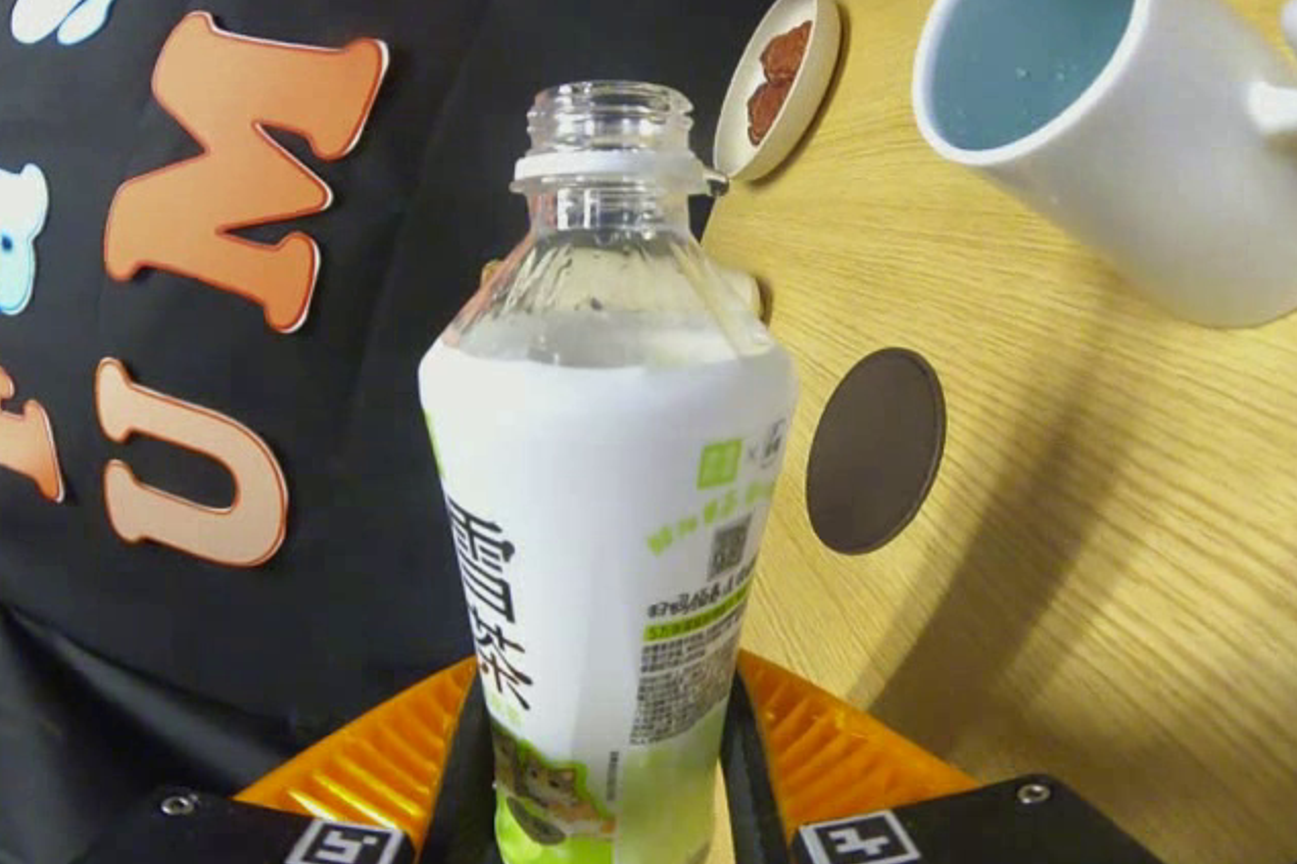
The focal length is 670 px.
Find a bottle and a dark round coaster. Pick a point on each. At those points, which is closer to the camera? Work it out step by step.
Bottle: pixel (607, 503), depth ≈ 8.4 cm
Dark round coaster: pixel (875, 450), depth ≈ 29.7 cm
Depths: 8.4 < 29.7
Closer to the camera: bottle
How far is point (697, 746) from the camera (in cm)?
10.9
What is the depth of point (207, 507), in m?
0.729
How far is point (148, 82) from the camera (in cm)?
57.4
